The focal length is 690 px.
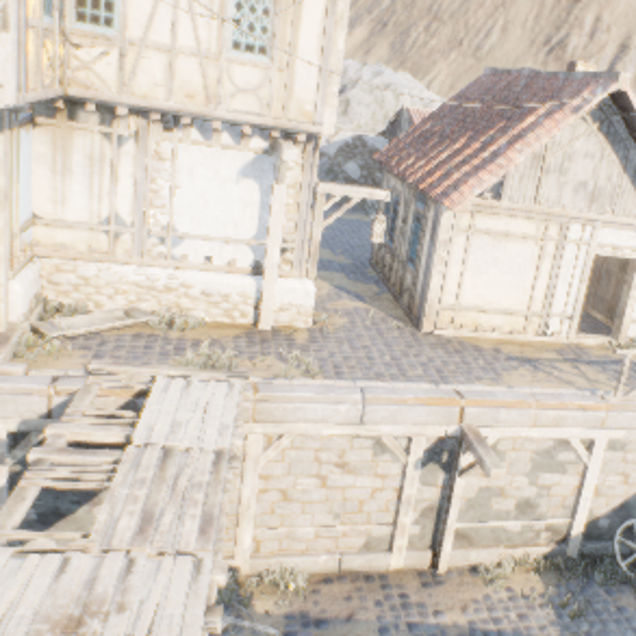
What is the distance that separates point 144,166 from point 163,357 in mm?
3646

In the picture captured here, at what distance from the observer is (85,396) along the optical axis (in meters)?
10.6

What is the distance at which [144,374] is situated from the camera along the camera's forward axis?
11.4m

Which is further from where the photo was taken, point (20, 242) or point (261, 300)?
point (261, 300)

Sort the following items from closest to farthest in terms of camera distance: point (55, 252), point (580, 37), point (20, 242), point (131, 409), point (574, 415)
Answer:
point (131, 409)
point (574, 415)
point (20, 242)
point (55, 252)
point (580, 37)

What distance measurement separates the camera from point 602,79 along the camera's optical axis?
1340 centimetres

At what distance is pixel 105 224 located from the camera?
13867 millimetres

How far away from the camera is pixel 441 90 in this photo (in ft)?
192

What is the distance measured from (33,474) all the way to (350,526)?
18.7 feet

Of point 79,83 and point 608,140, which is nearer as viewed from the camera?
point 79,83

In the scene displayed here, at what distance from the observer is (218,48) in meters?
12.5

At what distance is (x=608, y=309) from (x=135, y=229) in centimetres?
1177

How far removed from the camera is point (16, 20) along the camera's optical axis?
373 inches

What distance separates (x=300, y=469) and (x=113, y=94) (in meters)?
7.10

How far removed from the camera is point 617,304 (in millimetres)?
17129

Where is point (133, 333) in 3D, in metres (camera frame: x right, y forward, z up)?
(-3.25, 13.50, -0.26)

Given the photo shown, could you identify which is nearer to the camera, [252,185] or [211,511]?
[211,511]

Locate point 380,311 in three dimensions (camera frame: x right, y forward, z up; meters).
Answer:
(1.56, 16.42, 0.17)

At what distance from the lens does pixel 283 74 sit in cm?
1271

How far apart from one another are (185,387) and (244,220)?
14.5 ft

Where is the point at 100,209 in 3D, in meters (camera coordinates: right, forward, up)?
(-3.89, 13.77, 2.04)

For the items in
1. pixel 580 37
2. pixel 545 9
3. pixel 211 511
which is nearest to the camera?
pixel 211 511

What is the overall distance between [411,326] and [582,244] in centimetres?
433
